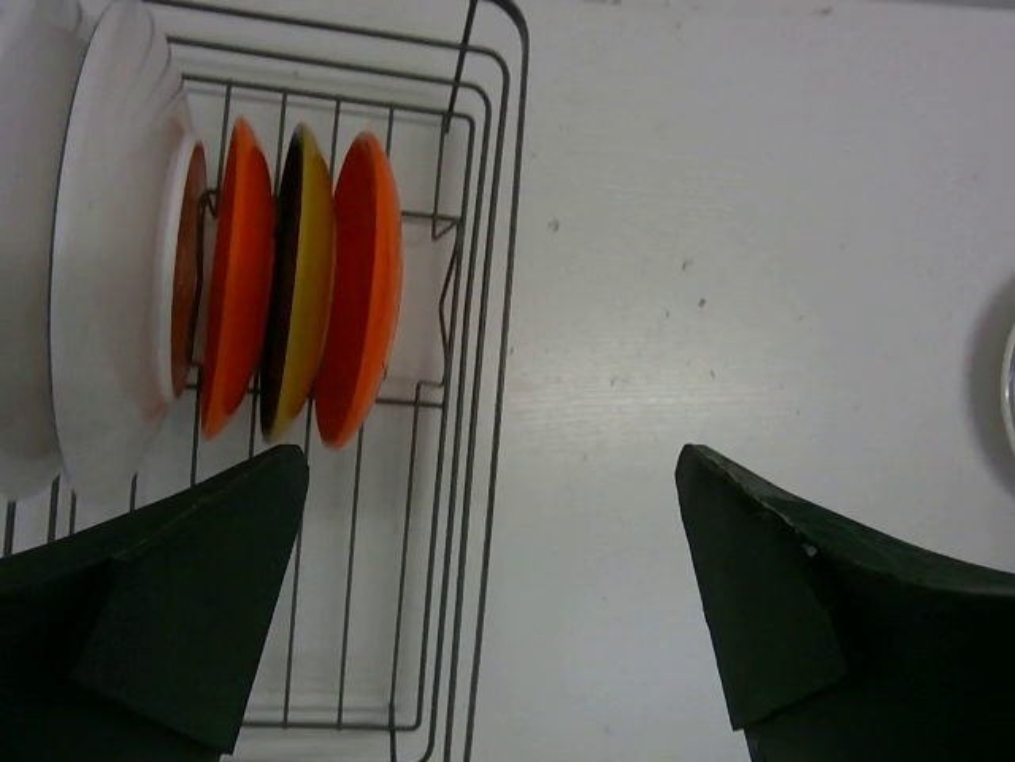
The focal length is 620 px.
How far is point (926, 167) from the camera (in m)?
0.41
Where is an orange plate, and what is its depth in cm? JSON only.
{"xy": [245, 242], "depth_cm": 24.3}
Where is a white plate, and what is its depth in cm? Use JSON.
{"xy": [129, 134], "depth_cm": 18.9}
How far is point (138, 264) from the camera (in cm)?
19.6
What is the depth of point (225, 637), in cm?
10.8
